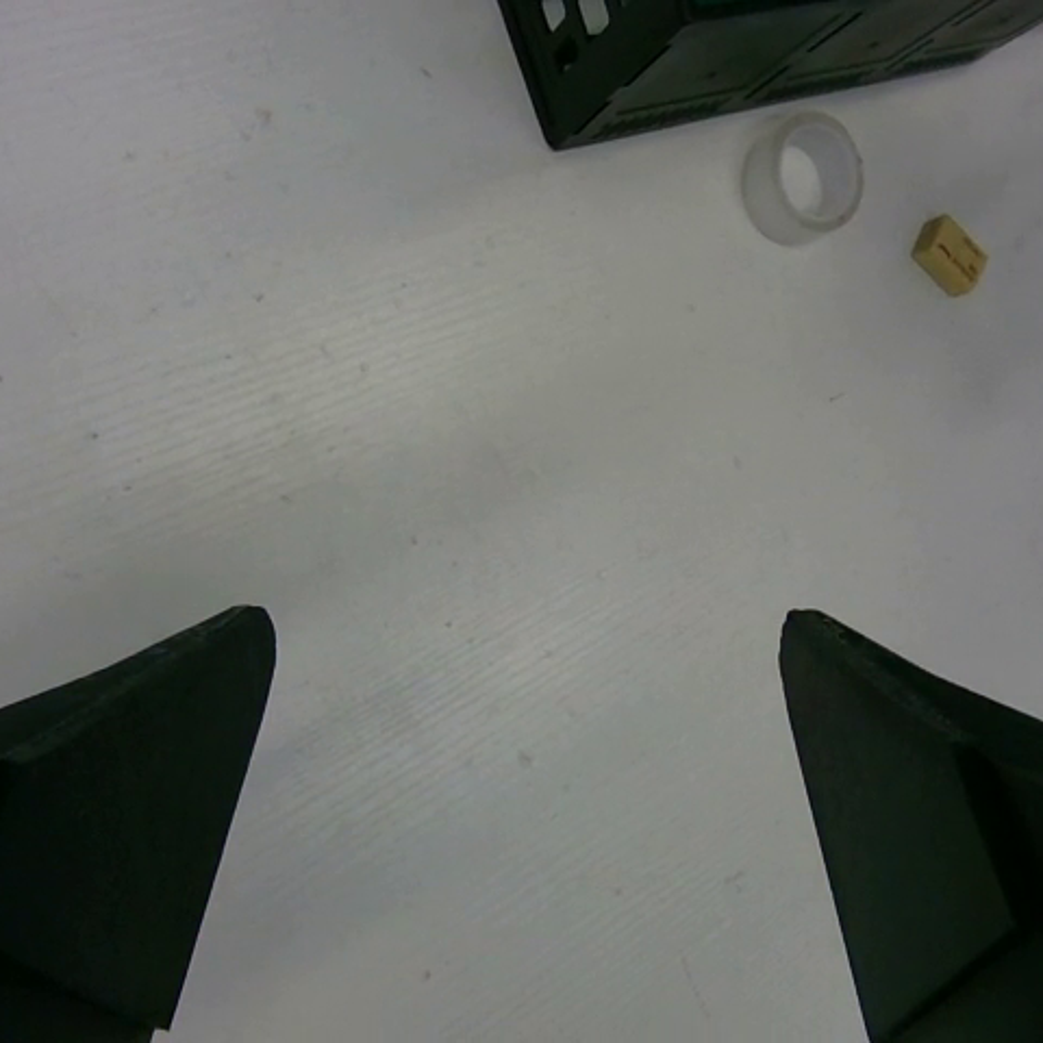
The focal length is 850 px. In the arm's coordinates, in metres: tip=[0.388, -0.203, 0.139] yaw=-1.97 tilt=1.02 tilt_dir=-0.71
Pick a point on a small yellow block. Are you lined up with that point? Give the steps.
Small yellow block: at (950, 255)
Where the gripper would land, going straight down: (351, 608)
Gap right in the picture: about 0.267 m
Gap up in the picture: about 0.155 m
Picture right, in the arm's axes = (cos(yaw), sin(yaw)) = (cos(-1.97), sin(-1.97)) = (-0.389, -0.921)
Picture up, in the arm's axes = (-sin(yaw), cos(yaw)) = (0.921, -0.389)
Move = gap right * picture right + gap up * picture up = 0.267 * (-0.389, -0.921) + 0.155 * (0.921, -0.389) = (0.039, -0.306) m
New position = tip + move = (0.388, -0.203) + (0.039, -0.306) = (0.427, -0.509) m
Distance to move = sqrt(0.039^2 + (-0.306)^2) = 0.308 m
Lined up (within 0.02 m)? 0.308 >= 0.02, so no
